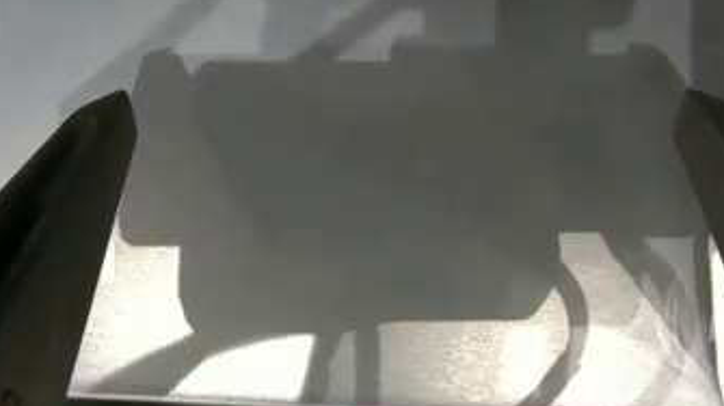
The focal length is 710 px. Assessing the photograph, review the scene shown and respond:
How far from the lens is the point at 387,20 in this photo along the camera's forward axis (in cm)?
13.5

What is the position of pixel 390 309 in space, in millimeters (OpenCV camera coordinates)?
(5, 22, 145)

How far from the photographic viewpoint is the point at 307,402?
148 mm

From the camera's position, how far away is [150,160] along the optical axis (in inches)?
5.42

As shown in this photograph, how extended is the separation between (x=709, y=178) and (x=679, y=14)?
0.129ft

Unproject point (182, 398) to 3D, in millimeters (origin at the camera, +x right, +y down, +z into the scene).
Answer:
(-38, 40, 148)

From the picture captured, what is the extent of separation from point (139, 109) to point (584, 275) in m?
0.095

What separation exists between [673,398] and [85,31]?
0.459 ft

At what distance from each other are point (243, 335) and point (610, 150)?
83 millimetres

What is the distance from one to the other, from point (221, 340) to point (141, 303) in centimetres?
1.8

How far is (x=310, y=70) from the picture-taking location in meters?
0.136

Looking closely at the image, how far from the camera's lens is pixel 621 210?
0.472 feet

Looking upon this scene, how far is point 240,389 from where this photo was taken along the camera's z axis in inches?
5.80

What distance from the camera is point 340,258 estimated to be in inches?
5.62

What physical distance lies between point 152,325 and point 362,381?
1.74 inches

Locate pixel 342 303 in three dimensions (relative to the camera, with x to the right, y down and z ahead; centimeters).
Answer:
(-0.5, 2.0, 14.4)

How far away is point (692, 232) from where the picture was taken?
0.145m

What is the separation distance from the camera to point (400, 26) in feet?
0.444
